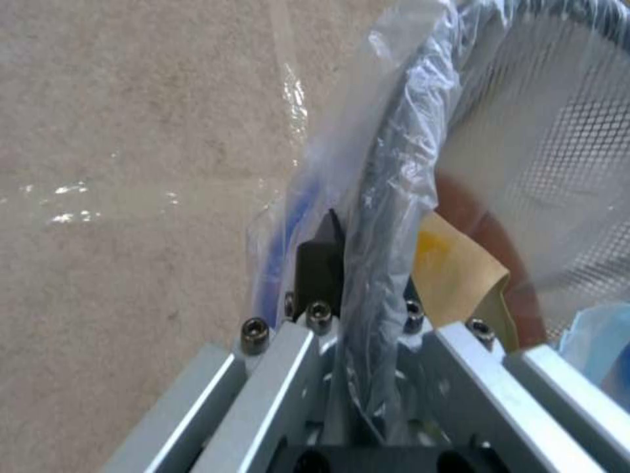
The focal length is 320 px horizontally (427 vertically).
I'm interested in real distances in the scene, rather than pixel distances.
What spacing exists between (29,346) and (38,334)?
0.038ft

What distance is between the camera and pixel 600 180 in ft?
0.527

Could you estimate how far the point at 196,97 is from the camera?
522 mm

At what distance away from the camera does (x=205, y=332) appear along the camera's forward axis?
0.434m

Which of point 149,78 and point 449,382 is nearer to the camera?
point 449,382

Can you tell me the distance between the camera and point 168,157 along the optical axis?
0.476 m

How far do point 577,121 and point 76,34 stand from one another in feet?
1.963

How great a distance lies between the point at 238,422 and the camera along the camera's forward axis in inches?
2.50

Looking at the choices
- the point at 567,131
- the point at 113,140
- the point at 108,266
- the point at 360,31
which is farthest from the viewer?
the point at 360,31

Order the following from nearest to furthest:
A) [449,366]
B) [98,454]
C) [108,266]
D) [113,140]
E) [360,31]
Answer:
[449,366], [98,454], [108,266], [113,140], [360,31]

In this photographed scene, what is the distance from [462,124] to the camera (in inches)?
6.19

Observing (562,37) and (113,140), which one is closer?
(562,37)

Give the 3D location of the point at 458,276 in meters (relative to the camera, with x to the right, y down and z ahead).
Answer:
(0.062, 0.014, 0.141)

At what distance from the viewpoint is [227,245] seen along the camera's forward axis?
479 millimetres

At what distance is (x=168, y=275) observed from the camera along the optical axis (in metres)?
0.433

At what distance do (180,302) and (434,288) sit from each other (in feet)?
1.225

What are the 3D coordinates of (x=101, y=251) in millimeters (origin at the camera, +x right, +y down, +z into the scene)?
(-275, 16, 407)

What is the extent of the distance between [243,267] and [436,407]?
423mm

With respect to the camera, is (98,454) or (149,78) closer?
(98,454)

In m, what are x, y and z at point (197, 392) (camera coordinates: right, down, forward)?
(-0.026, 0.026, 0.070)

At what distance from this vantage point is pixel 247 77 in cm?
57.6

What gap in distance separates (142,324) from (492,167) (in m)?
0.407

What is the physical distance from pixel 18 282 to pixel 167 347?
0.171 metres
